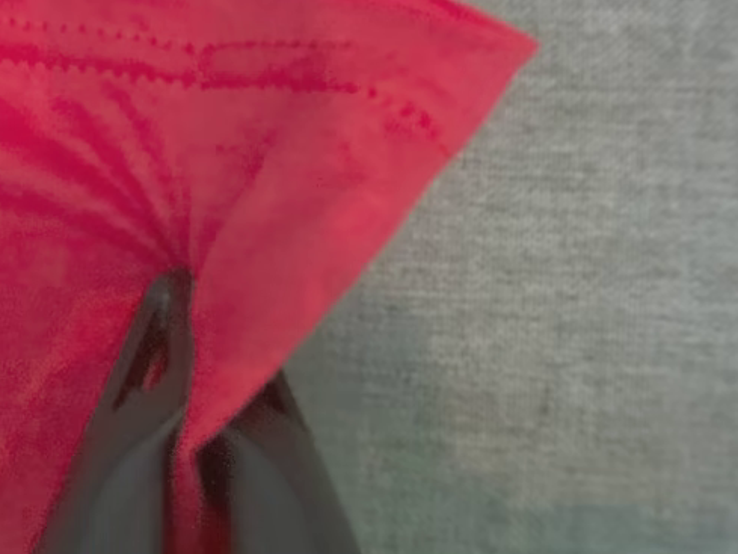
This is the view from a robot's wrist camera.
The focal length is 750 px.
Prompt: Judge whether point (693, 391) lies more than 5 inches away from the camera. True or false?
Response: False.

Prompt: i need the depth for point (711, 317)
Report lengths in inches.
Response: That's 3.8 inches.

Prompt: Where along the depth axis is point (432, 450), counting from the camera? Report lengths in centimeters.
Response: Maybe 9.1 centimeters.

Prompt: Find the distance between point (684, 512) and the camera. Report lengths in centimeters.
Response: It's about 9.7 centimeters away.

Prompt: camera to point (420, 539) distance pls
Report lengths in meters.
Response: About 0.091 meters.

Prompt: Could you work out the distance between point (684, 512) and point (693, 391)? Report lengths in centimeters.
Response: I'd say 1.4 centimeters.

